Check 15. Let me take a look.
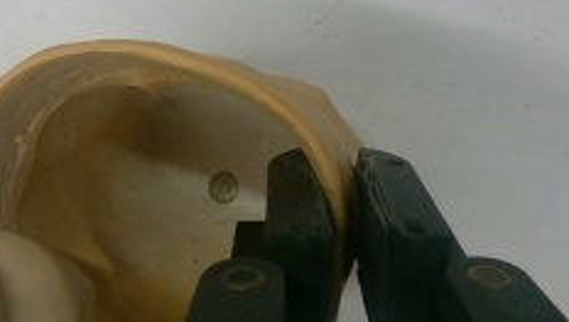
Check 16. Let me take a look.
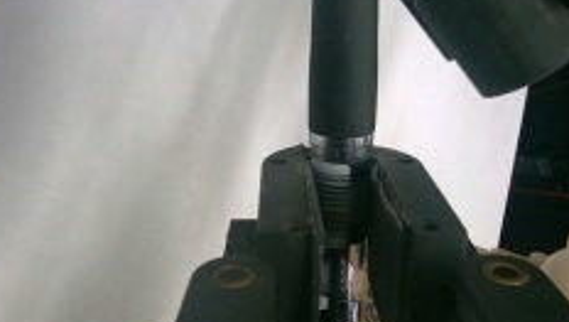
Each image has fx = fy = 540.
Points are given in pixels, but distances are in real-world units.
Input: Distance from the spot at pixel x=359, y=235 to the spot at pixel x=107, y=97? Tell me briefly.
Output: 66 millimetres or so.
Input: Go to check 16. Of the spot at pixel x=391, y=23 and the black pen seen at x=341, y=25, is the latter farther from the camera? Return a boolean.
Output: false
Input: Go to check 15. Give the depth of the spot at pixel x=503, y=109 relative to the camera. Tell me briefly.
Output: About 144 millimetres.
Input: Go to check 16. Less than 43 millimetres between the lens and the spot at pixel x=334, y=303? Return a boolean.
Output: false
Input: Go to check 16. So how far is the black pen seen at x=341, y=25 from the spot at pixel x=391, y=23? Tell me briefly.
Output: About 168 millimetres, straight-line.
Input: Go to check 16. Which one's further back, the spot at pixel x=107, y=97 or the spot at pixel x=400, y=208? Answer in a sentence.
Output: The spot at pixel x=107, y=97 is more distant.
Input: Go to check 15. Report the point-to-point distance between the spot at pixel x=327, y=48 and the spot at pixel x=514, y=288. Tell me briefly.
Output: About 103 millimetres, straight-line.
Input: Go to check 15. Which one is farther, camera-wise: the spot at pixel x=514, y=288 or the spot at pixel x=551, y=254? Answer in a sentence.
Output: The spot at pixel x=551, y=254 is further.
